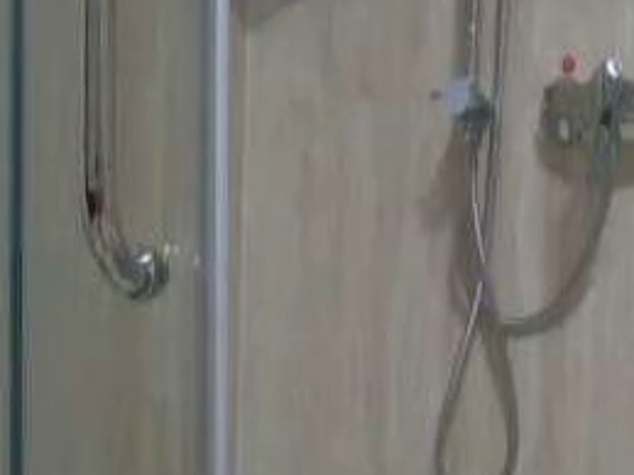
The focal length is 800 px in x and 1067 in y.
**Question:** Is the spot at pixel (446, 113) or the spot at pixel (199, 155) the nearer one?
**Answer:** spot at pixel (199, 155)

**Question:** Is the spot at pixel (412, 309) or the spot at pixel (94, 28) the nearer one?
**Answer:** spot at pixel (94, 28)

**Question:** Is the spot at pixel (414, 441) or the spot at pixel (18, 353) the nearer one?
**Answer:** spot at pixel (18, 353)

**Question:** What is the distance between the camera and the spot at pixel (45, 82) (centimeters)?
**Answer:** 41.2

